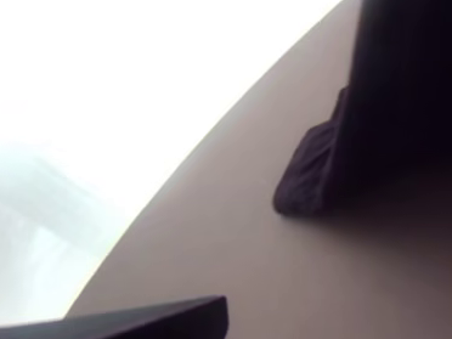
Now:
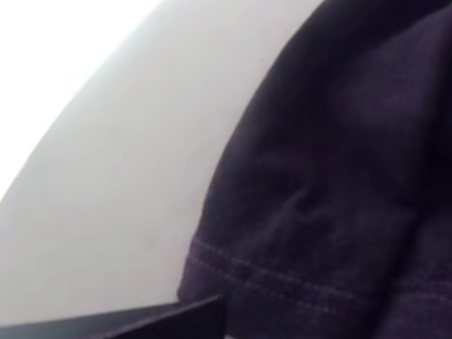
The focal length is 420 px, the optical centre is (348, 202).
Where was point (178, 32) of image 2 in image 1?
[193, 182]
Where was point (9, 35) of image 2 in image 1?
[101, 162]
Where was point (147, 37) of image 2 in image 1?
[178, 181]
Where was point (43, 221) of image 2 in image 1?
[124, 276]
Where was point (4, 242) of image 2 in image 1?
[102, 283]
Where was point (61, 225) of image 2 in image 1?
[133, 279]
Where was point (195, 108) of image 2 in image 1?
[195, 230]
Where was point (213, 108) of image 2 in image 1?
[203, 232]
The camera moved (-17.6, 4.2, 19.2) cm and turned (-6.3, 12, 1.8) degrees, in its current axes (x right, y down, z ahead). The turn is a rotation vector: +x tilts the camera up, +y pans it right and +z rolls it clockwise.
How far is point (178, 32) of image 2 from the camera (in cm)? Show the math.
In image 1: (193, 182)
Lens distortion: too large to triangulate
Estimated depth ≈ 23.5 cm
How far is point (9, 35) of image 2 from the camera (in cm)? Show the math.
In image 1: (101, 162)
Lens distortion: too large to triangulate
Estimated depth ≈ 24.2 cm
